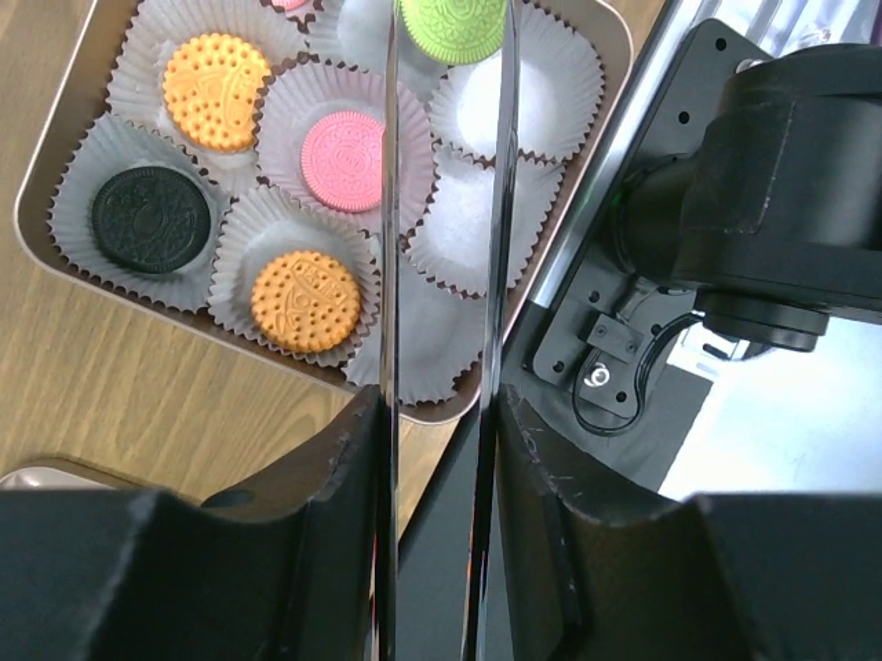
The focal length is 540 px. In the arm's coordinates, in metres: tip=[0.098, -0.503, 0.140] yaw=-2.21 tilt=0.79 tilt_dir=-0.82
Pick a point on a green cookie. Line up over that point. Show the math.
Green cookie: pixel (451, 28)
Spot straight below the gripper: (401, 346)
Gap right in the image ≈ 0.015 m
Gap up in the image ≈ 0.122 m
Image right, in the arm's axes = (cos(yaw), sin(yaw)) = (cos(-2.21), sin(-2.21)) = (-0.597, -0.803)
Image up, in the arm's axes = (-sin(yaw), cos(yaw)) = (0.803, -0.597)
Move = gap right × image right + gap up × image up = 0.015 × (-0.597, -0.803) + 0.122 × (0.803, -0.597) = (0.089, -0.085) m
Target = tip + move = (0.098, -0.503) + (0.089, -0.085) = (0.187, -0.588) m
Distance to move = √(0.089² + (-0.085)²) = 0.123 m
Lined up to begin with (within 0.02 m)? 0.123 ≥ 0.02, so no
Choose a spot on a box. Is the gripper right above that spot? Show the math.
Box: pixel (44, 167)
Spot straight below the gripper: (401, 346)
Gap right in the image ≈ -0.130 m
Gap up in the image ≈ 0.075 m
Image right, in the arm's axes = (cos(yaw), sin(yaw)) = (cos(-2.21), sin(-2.21)) = (-0.597, -0.803)
Image up, in the arm's axes = (-sin(yaw), cos(yaw)) = (0.803, -0.597)
Move = gap right × image right + gap up × image up = -0.130 × (-0.597, -0.803) + 0.075 × (0.803, -0.597) = (0.138, 0.060) m
Target = tip + move = (0.098, -0.503) + (0.138, 0.060) = (0.236, -0.443) m
Distance to move = √(0.138² + 0.060²) = 0.150 m
Lined up (within 0.02 m)? 0.150 ≥ 0.02, so no
